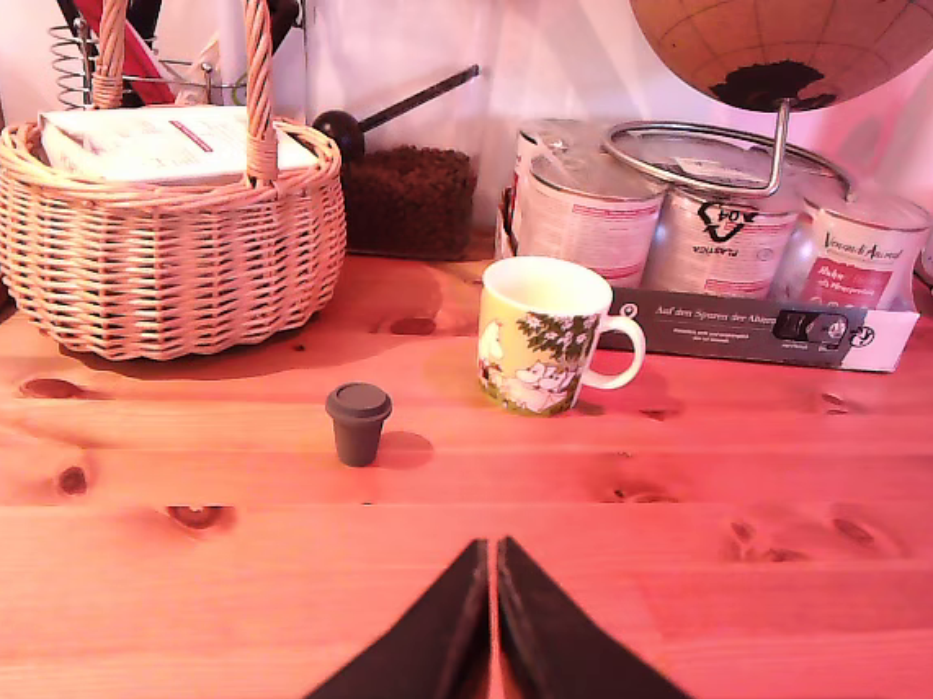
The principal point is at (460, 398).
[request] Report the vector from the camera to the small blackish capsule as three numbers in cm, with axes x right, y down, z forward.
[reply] [-5.3, 1.3, 38.8]
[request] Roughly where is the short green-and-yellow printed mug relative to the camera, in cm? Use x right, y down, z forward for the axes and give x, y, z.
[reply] [4.8, -3.7, 43.9]
